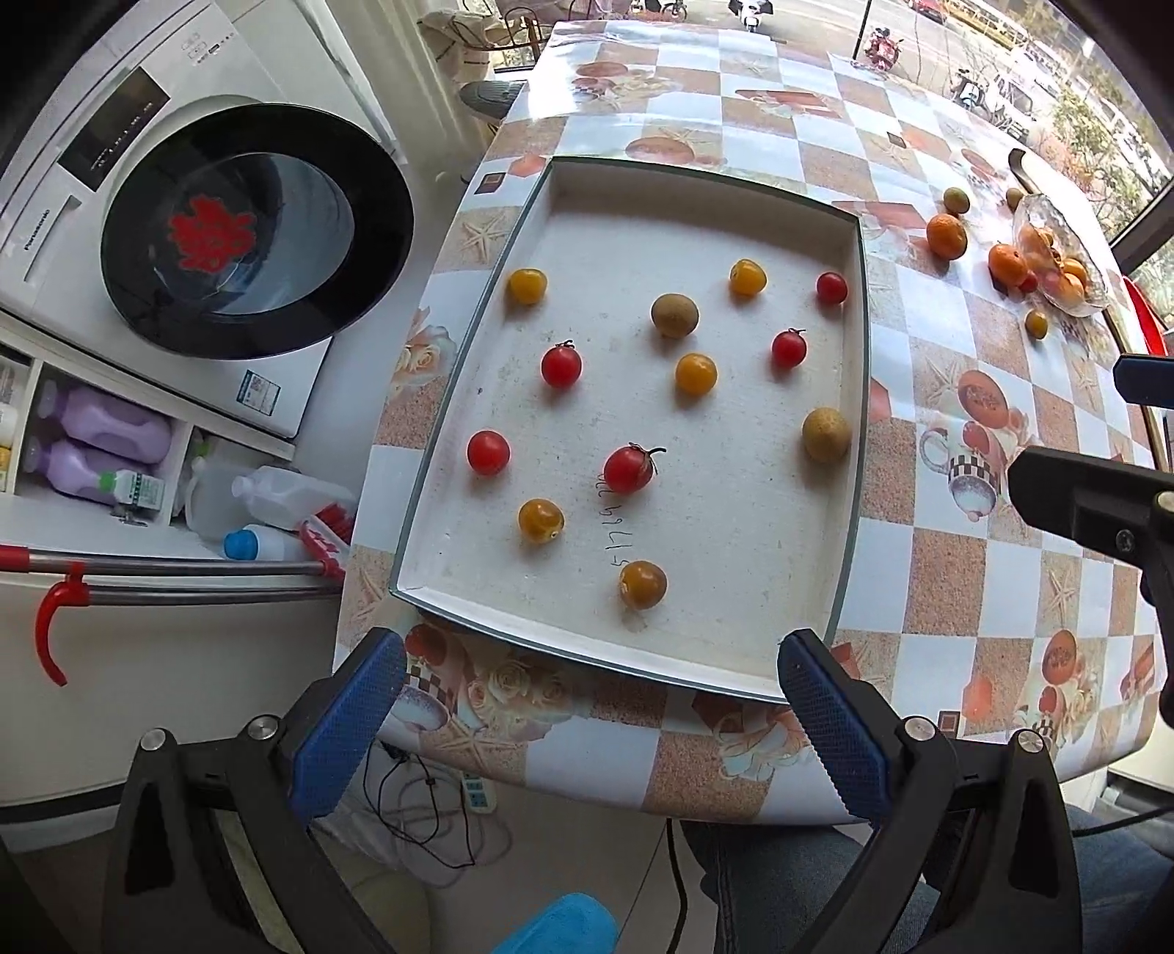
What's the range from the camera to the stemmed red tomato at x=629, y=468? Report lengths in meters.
0.210 meters.
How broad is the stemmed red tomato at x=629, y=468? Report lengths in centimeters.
About 2.2 centimeters.
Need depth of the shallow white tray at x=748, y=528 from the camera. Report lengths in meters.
Its depth is about 0.218 meters.
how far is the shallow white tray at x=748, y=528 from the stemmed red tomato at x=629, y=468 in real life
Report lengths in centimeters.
It comes to 6.8 centimeters.
